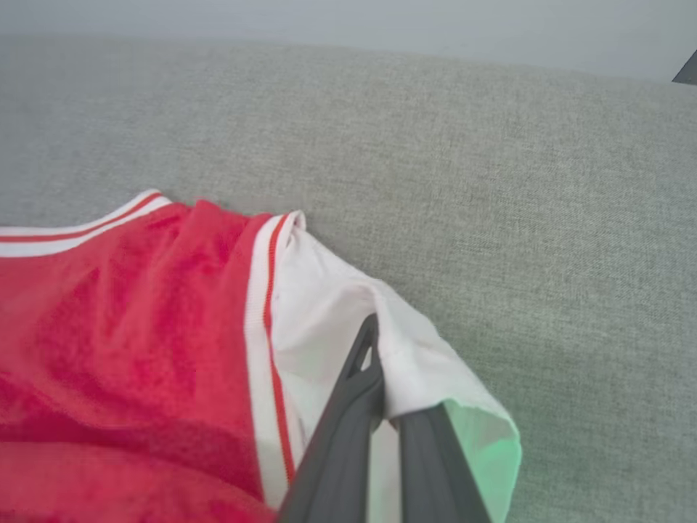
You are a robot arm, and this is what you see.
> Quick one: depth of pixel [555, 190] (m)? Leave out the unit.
0.168
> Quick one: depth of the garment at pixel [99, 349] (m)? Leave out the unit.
0.155
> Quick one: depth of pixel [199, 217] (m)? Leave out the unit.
0.168
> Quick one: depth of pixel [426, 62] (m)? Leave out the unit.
0.218
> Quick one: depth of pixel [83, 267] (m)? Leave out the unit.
0.170
